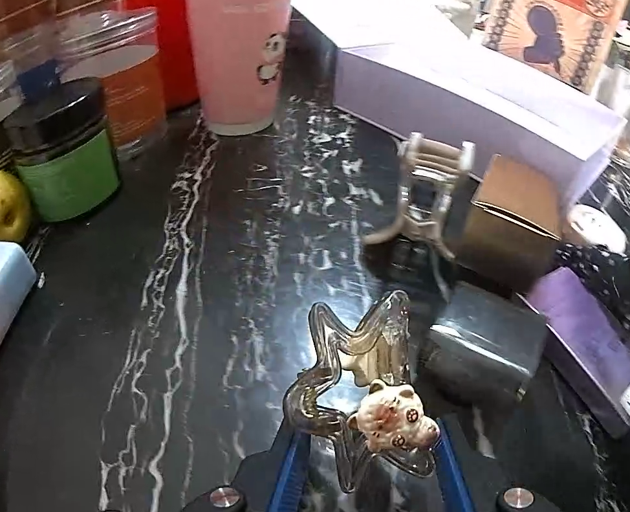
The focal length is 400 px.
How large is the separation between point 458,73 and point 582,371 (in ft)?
1.412

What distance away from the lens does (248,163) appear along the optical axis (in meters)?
0.280

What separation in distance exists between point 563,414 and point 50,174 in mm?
312

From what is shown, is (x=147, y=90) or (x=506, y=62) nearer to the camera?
(x=147, y=90)

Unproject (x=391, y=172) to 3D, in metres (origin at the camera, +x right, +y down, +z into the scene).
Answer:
(0.053, -0.061, 0.278)

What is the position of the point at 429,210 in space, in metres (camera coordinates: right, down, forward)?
(0.056, -0.024, 0.191)

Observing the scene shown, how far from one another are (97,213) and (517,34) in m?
0.483

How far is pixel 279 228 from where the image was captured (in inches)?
9.01

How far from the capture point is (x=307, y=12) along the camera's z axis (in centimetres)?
32.9

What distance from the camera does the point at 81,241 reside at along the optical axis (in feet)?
0.723

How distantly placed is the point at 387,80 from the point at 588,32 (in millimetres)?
296

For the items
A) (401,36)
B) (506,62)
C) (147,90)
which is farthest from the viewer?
(506,62)

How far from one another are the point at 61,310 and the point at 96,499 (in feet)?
0.343

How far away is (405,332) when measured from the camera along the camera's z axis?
11.1 cm

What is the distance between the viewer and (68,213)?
22.5 centimetres

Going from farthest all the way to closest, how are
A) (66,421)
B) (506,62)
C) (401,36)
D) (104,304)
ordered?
(506,62) > (401,36) > (104,304) > (66,421)

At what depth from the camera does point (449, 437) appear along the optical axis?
92 mm

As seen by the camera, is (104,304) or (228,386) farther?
(104,304)

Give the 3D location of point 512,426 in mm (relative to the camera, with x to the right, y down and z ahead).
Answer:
(84, 72, 144)

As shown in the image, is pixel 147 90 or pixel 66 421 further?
pixel 147 90

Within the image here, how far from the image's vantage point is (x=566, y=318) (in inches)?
6.62

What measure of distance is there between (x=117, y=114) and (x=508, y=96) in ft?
1.384

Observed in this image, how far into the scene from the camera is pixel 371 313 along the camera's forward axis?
115 mm
